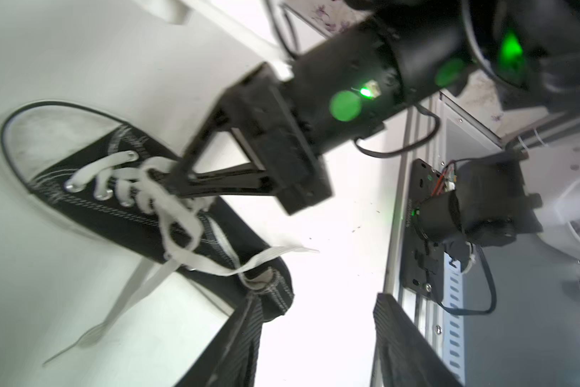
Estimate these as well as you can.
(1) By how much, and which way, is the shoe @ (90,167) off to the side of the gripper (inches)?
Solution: left by 6.7 inches
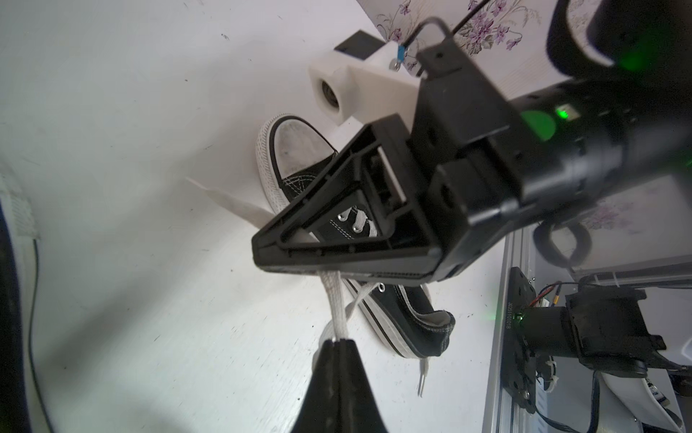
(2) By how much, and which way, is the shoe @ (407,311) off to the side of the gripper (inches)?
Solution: right by 2.4 inches
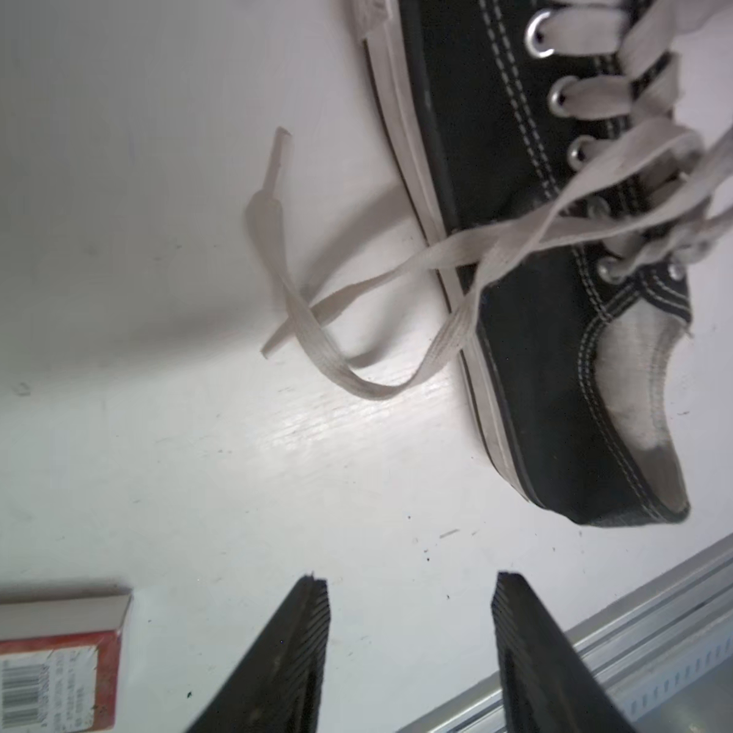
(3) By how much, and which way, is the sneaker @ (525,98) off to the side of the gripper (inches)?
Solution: right by 1.2 inches
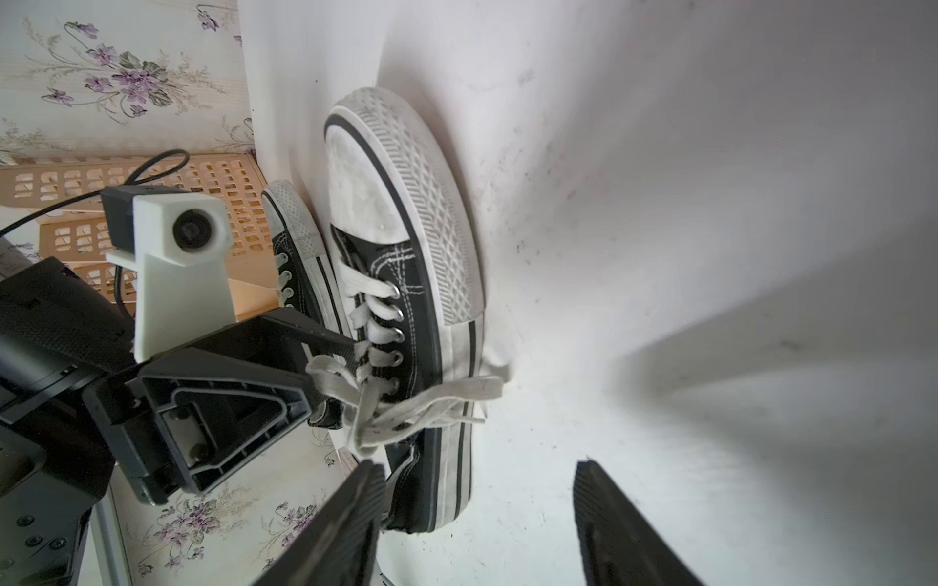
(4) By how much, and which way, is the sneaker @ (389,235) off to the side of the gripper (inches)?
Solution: left by 1.4 inches
